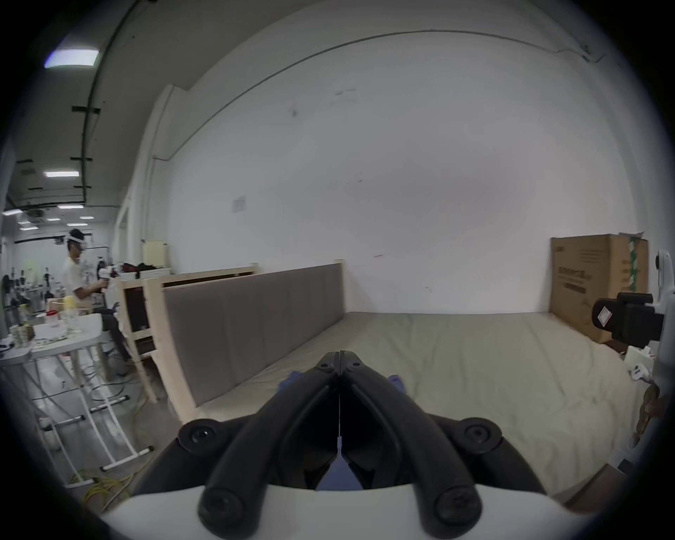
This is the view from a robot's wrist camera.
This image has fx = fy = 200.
Q: The surface at (229,181) farther than the surface at (401,200) by?
(a) 0.668 meters
(b) 0.953 meters
A: (a)
Q: Say whether the surface at (299,144) sits closer to the lens than the surface at (431,156) does.
(a) No
(b) Yes
A: (a)
Q: For this image, determine the depth of the surface at (245,302).
(a) 2.320 meters
(b) 1.204 meters
(c) 0.625 meters
A: (c)
Q: the depth at the surface at (398,120)?
(a) 1.157 meters
(b) 0.527 meters
(c) 2.537 meters
(d) 0.240 meters
A: (a)
